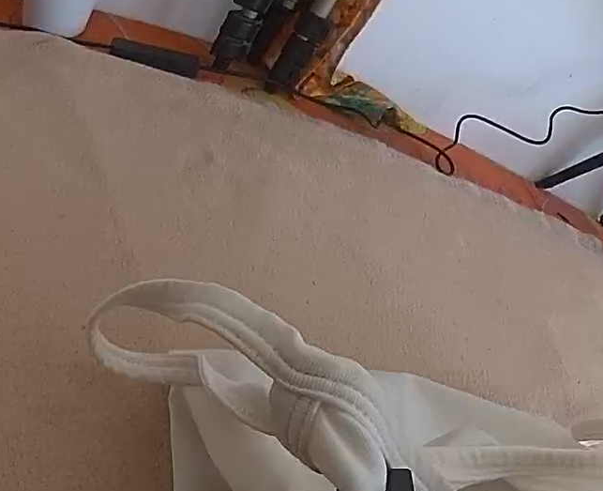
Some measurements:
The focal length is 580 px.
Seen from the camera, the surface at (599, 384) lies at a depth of 36.3 centimeters.
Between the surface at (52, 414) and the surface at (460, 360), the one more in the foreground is the surface at (52, 414).
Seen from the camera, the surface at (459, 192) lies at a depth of 46.4 centimeters.
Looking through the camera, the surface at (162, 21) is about 45.8 centimeters away.
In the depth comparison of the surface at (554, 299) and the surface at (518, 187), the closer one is the surface at (554, 299).
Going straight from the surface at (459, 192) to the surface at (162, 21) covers 29.1 centimeters.
